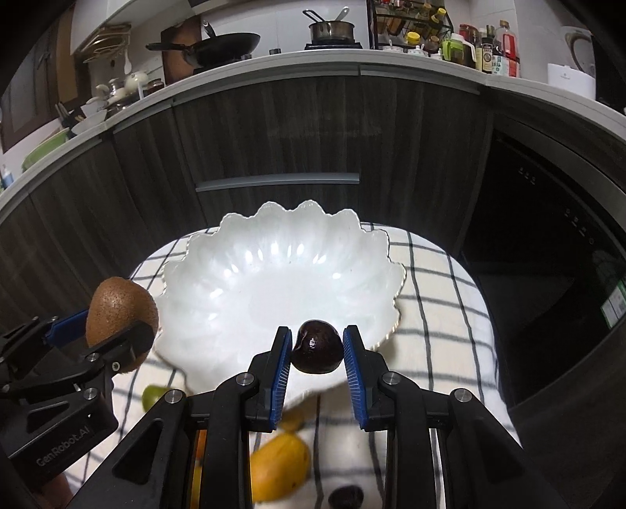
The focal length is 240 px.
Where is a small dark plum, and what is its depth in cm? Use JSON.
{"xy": [316, 347], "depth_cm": 11.1}
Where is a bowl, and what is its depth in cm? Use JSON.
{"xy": [274, 274], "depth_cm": 33.9}
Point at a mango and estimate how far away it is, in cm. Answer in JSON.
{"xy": [280, 460], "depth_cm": 14.9}
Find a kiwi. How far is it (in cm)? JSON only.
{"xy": [117, 309], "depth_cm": 10.5}
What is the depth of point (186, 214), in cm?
87.3
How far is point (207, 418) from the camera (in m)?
0.059
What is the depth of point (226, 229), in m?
0.339
